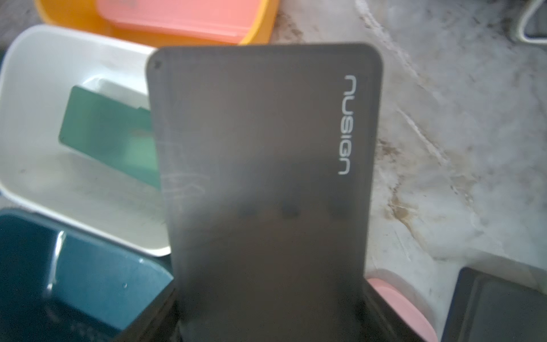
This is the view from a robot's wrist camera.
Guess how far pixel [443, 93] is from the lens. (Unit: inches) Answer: 8
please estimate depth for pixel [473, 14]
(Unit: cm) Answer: 19
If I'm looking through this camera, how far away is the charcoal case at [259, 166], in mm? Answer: 61
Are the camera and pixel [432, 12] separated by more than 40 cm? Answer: nope
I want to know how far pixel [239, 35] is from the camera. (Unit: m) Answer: 0.20
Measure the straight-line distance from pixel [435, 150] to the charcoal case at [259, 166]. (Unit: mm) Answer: 214
